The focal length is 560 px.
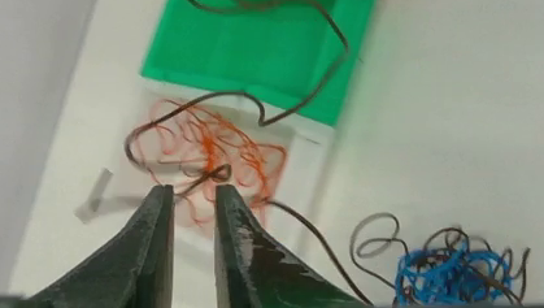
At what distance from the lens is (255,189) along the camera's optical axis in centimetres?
49.5

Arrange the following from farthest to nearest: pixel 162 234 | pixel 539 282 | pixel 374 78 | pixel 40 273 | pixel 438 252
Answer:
pixel 40 273, pixel 374 78, pixel 438 252, pixel 539 282, pixel 162 234

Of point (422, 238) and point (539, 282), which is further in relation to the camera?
point (422, 238)

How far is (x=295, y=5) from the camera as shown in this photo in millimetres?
522

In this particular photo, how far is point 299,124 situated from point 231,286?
35.1 cm

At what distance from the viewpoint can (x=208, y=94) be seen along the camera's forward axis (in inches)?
17.76

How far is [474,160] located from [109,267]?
360 millimetres

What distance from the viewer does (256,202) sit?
0.49 meters

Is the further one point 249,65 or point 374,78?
point 249,65

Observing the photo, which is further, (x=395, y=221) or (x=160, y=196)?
(x=395, y=221)

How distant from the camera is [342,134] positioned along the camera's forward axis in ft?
1.53

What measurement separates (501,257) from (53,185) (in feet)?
1.63

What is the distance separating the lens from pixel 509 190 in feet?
1.29

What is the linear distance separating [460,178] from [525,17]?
12.2 cm

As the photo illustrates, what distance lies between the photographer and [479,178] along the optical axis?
0.40 metres

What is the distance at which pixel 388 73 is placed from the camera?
458 mm

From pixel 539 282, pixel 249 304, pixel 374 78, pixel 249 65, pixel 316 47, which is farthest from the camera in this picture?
pixel 249 65

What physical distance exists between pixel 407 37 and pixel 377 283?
0.630 ft

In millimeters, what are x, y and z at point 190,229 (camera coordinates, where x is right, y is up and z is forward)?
(-78, -70, 526)

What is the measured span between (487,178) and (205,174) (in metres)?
0.24

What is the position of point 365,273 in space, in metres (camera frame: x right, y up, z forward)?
(0.067, -0.087, 0.430)

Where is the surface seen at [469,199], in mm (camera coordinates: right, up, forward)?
(133, -30, 405)

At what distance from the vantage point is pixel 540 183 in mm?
383
